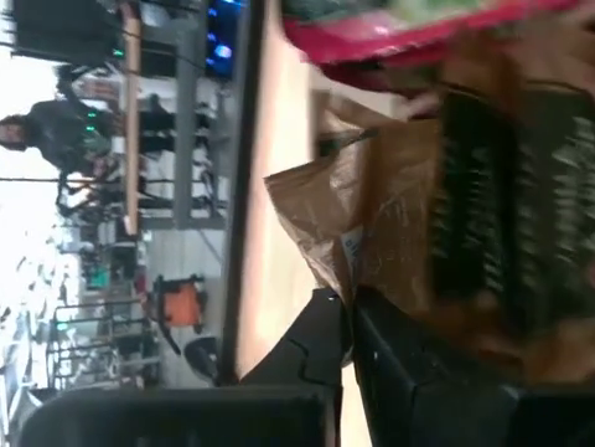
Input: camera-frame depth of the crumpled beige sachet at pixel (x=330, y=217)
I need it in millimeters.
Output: 101
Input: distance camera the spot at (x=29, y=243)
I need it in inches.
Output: 145.5
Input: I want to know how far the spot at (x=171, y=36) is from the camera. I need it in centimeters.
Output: 236.5
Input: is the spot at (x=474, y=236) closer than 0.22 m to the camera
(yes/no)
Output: yes
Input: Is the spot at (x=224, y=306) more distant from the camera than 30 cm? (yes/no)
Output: yes
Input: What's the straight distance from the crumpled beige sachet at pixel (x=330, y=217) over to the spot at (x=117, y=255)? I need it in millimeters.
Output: 4336
